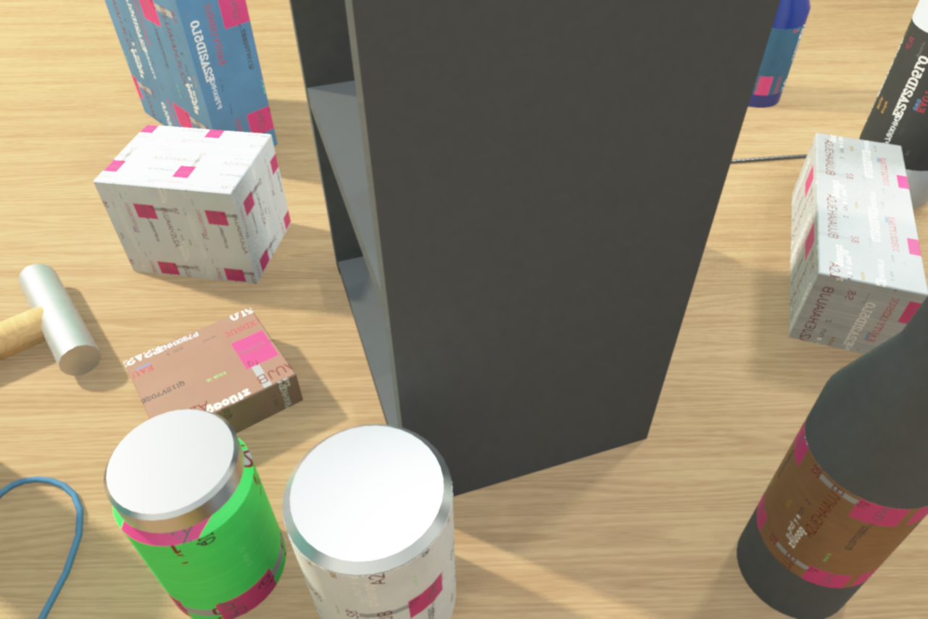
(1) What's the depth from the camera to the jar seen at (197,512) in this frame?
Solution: Around 298 millimetres.
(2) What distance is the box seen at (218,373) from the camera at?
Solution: Estimated at 454 millimetres.
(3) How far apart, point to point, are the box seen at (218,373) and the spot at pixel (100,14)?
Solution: It comes to 762 millimetres.
